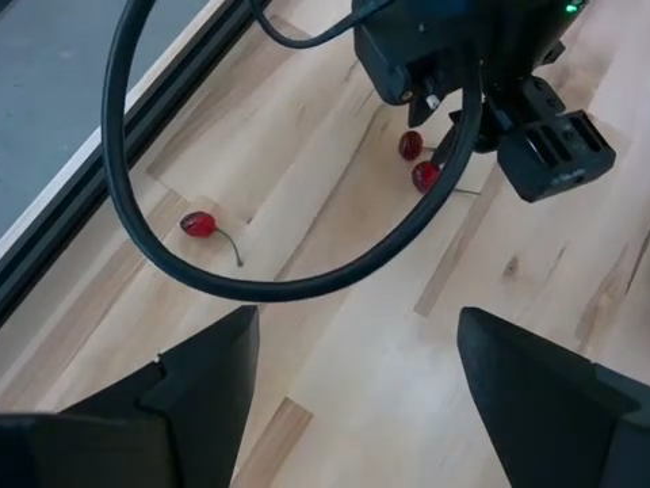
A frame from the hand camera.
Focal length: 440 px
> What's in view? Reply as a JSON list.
["cherries", "black cable", "robot arm part", "gripper fingers", "wooden surface", "black rail"]
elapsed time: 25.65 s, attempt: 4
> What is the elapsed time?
25.65 s
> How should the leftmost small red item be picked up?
Close the gripper gently around its round body, avoiding the thin stem.
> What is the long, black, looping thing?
A cable
> How far from the surface at x=103, y=353 is the black frame rail at x=88, y=204?
Straight line: 0.104 metres.
